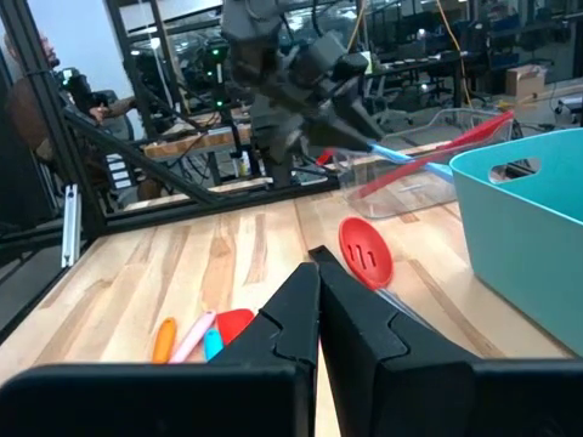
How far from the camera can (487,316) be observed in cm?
35.0

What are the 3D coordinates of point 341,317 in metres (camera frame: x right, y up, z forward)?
(0.010, -0.020, 0.080)

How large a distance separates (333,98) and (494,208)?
9.18 inches

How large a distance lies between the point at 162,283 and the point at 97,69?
3.112m

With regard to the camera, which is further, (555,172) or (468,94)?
(468,94)

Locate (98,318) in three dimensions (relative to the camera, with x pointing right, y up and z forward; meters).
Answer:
(-0.228, -0.119, 0.462)

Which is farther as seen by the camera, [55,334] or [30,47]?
[30,47]

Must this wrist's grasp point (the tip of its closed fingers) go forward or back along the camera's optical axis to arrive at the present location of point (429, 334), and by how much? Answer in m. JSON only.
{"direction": "back", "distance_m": 0.043}

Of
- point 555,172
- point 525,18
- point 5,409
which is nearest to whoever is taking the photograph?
point 5,409

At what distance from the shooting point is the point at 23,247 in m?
0.744

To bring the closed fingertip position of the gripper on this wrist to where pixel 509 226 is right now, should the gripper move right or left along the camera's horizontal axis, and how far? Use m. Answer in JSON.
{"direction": "right", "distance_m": 0.164}

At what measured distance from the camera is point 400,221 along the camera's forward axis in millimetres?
565

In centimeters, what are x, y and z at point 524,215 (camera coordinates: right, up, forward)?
(17.0, 0.2, 28.8)

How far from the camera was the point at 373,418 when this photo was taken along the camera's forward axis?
0.213 feet

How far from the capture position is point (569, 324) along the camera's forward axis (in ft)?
0.931

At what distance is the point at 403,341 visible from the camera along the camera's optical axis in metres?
0.064

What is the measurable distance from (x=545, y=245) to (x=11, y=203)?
306.5 cm

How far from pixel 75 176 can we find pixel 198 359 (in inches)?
19.34

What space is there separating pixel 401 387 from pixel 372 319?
1.9cm

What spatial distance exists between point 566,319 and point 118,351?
15.67 inches

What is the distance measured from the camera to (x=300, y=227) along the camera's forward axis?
24.06 inches

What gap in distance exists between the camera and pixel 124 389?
3.3 centimetres

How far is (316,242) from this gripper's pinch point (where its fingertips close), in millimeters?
444

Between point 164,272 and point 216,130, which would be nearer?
point 164,272

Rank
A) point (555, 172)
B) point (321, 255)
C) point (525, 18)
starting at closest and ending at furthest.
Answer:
point (555, 172), point (321, 255), point (525, 18)

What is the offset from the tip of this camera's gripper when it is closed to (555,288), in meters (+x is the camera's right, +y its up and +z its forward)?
(0.181, -0.032, 0.175)

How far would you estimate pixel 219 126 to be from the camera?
68.73 inches
